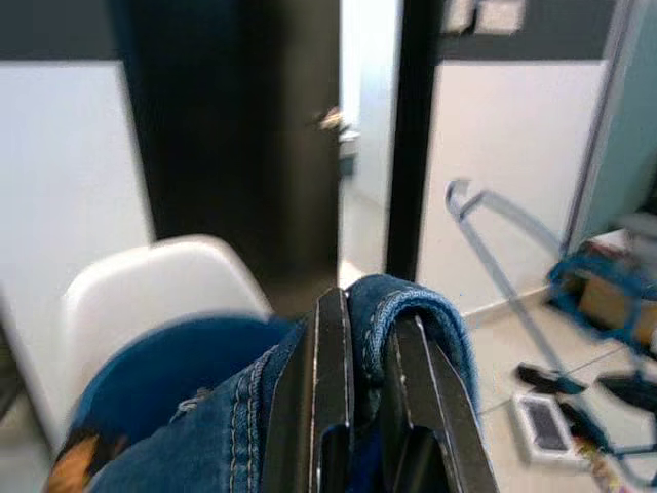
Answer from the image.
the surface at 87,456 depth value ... 39 cm
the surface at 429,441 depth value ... 7 cm
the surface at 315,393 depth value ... 7 cm
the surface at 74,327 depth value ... 56 cm
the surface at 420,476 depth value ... 7 cm
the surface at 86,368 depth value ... 57 cm
